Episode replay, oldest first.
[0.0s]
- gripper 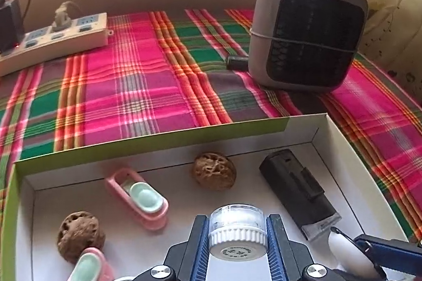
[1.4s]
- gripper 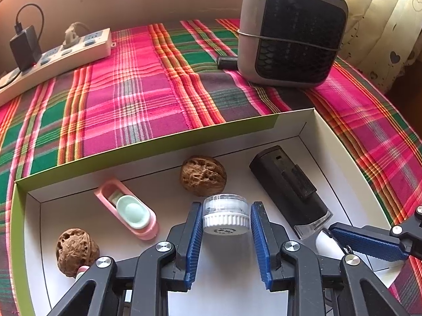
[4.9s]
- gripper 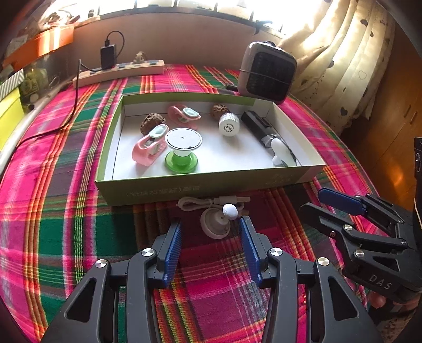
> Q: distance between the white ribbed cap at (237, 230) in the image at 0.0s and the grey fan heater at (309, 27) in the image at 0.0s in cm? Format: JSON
{"result_cm": 20}
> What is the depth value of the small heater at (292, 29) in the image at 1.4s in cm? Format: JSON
{"result_cm": 16}
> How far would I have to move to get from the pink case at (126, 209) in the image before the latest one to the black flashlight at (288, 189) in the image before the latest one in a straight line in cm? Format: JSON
{"result_cm": 10}
